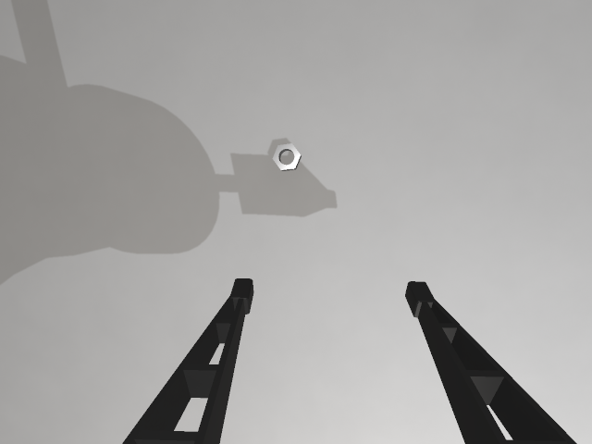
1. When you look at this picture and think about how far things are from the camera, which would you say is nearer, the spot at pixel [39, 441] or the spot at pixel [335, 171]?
The spot at pixel [335, 171]
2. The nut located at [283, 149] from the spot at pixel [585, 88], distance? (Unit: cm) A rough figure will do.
23 centimeters
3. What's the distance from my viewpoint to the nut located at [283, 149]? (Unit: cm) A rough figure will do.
23 centimeters
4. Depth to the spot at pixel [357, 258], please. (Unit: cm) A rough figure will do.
25 centimeters
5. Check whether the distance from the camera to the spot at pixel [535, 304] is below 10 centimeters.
No
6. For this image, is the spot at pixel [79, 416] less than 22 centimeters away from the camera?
No
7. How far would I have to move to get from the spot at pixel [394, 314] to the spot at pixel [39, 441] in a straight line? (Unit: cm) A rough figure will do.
35 centimeters
